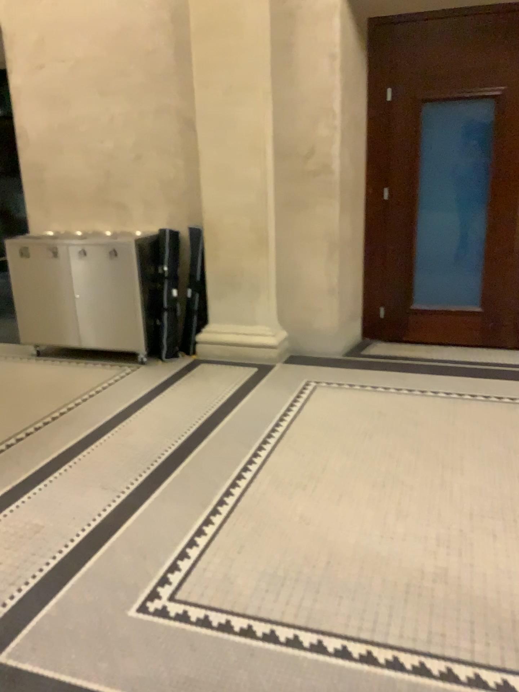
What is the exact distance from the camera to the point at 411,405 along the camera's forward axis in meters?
3.71

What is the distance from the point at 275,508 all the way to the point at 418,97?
3450mm

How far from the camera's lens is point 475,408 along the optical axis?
3.65 metres

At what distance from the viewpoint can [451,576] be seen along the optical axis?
2146 millimetres

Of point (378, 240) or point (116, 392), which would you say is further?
point (378, 240)

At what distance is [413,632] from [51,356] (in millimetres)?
3887

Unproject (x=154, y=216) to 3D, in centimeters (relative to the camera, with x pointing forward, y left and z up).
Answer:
(499, 90, 105)

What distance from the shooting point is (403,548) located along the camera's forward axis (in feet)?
7.58

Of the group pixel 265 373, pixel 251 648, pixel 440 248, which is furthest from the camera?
pixel 440 248

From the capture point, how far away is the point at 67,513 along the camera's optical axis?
8.57 ft

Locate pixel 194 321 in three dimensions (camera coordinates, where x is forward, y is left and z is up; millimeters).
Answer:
(4906, 540, 142)

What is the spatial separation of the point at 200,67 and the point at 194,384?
2.33 meters

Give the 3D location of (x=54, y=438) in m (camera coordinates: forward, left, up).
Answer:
(3.41, 1.20, -0.59)

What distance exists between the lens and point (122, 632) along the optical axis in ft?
6.33

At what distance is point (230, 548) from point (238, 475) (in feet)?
1.95

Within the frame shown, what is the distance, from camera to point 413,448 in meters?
3.13

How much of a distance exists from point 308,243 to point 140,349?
1.61 m

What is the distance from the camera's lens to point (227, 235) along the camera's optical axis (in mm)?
4551

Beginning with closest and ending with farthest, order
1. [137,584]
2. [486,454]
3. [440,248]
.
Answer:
1. [137,584]
2. [486,454]
3. [440,248]

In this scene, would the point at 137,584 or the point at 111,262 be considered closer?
the point at 137,584

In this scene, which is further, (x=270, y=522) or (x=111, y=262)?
(x=111, y=262)

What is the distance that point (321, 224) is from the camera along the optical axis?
14.8 ft

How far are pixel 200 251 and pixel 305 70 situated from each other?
1.59m
